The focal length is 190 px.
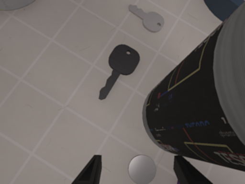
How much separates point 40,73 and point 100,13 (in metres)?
0.080

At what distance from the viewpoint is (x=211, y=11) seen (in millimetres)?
197

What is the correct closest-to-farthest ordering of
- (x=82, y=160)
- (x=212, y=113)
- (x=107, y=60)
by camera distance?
(x=212, y=113)
(x=82, y=160)
(x=107, y=60)

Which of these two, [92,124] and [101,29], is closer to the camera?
[92,124]

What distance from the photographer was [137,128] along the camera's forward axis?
164 mm

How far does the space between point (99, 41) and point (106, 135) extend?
85 mm

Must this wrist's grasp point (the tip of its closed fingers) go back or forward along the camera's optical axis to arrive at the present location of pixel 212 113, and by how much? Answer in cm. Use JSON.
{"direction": "back", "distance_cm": 5.4}

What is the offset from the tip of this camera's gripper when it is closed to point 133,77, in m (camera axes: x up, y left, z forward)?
(0.055, 0.000, 0.058)

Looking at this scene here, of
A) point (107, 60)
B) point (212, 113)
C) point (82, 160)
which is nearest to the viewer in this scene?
point (212, 113)

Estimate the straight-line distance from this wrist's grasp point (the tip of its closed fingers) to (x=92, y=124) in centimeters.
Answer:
5.9

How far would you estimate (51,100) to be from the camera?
0.532 feet

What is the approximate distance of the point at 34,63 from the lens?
0.168 meters

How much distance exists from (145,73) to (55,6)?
0.349ft

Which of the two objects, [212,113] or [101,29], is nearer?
[212,113]

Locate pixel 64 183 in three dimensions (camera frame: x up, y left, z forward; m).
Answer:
(-0.071, 0.045, 0.149)

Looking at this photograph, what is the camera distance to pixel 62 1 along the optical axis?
18.4 cm

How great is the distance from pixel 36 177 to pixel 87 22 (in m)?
0.140

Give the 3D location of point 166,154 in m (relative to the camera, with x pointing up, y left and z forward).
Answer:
(-0.052, -0.037, 0.161)

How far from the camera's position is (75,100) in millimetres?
164

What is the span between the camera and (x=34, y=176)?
0.485 ft

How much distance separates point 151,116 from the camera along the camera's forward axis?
135mm

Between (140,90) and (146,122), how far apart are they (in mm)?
31

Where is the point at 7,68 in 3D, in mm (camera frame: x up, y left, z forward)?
(20, 98, 165)

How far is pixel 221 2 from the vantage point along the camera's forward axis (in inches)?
7.17

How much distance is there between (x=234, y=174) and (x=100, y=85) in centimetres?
13.7
